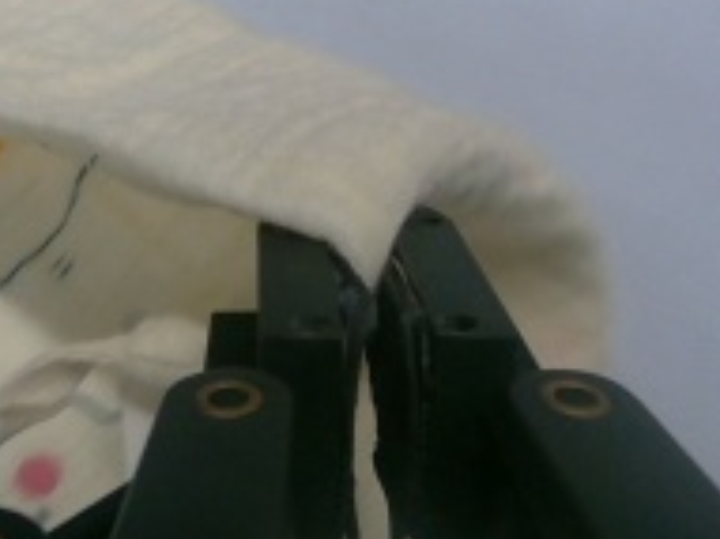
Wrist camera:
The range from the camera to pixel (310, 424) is 3.1 inches.
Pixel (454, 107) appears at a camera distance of 7.7 inches.
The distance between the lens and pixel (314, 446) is 3.1 inches.
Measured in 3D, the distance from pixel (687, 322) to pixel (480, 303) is 4.1 inches.
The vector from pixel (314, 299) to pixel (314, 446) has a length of 0.6 inches.
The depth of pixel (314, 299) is 3.4 inches.
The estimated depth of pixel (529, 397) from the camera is 2.9 inches.
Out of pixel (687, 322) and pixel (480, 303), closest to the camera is pixel (480, 303).
